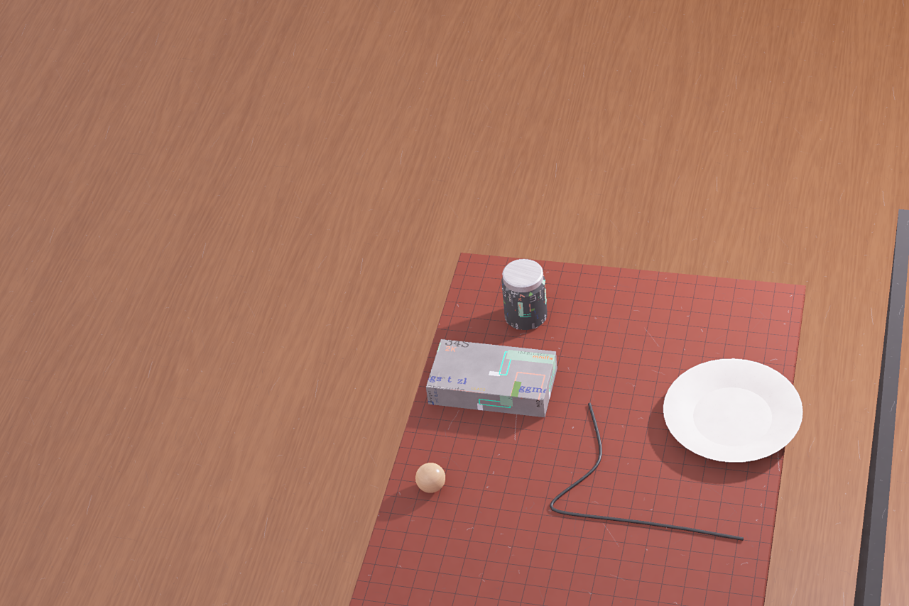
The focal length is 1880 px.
<question>The surface at (799,431) — depth? Round it. Answer in a sentence.</question>
<answer>The camera's distance to the surface at (799,431) comes out to 3.8m.</answer>
<question>Find the distance between the surface at (709,442) and the camera. Round it. Answer in a sentence.</question>
<answer>The surface at (709,442) lies at roughly 2.7m from the camera.</answer>
<question>For this photo, is the box at (492,377) or the surface at (27,174) closer to the camera? Answer in a sentence.</question>
<answer>Of the two, the box at (492,377) and the surface at (27,174), the one nearest the camera is the box at (492,377).</answer>
<question>How far do you reckon the ball at (430,477) is from the surface at (202,250)? Round it. Answer in a sentence.</question>
<answer>The surface at (202,250) lies at a distance from the ball at (430,477) of about 1.8m.</answer>
<question>What's the camera depth reading for the jar at (524,294)? Round it. Answer in a sentence.</question>
<answer>Relative to the camera, the jar at (524,294) sits at a depth of 2.9m.</answer>
<question>Find the depth of the surface at (524,255). Round it. Answer in a sentence.</question>
<answer>The surface at (524,255) sits 4.3m from the camera.</answer>
<question>Give me the range from the camera to the ball at (430,477). Round it. Answer in a sentence.</question>
<answer>The photo places the ball at (430,477) at a depth of 2.7m.</answer>
<question>How far do you reckon the surface at (524,255) is from the jar at (524,294)? Round it. Answer in a sentence.</question>
<answer>Taking depth into account, the surface at (524,255) and the jar at (524,294) are 1.4m apart.</answer>
